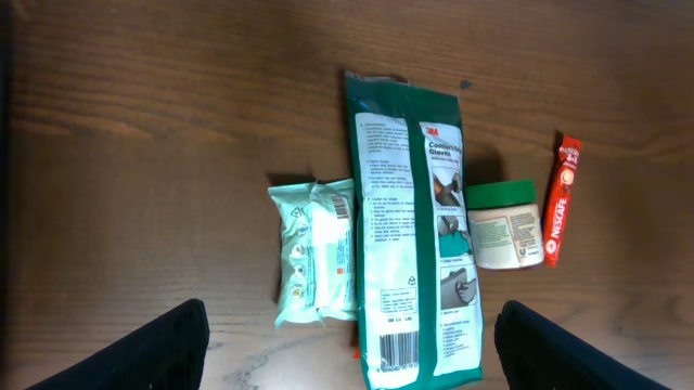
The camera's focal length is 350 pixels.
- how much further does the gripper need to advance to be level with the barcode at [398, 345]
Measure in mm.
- The barcode at [398, 345] is 138 mm ahead.
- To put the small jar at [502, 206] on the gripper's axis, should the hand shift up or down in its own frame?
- To aim directly at the small jar at [502, 206], the end effector must shift, in its own frame, down.
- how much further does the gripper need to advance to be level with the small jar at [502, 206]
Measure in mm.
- The small jar at [502, 206] is 218 mm ahead.
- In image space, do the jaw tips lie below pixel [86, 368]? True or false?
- False.
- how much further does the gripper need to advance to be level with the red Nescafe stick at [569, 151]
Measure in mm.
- The red Nescafe stick at [569, 151] is 325 mm ahead.
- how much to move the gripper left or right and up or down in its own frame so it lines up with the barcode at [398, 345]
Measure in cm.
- Aligning the claw with the barcode at [398, 345] in the end effector's frame takes 4.1 cm to the right and 17.0 cm down.
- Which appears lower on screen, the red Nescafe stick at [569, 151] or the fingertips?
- In the image, the fingertips appear lower than the red Nescafe stick at [569, 151].
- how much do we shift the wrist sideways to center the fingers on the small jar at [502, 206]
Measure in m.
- From here, 0.142 m to the right.
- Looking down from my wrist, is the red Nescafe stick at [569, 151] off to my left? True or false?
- false
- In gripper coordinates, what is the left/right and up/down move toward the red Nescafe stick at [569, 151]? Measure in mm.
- Aligning the claw with the red Nescafe stick at [569, 151] in the gripper's frame takes 260 mm to the right and 63 mm down.
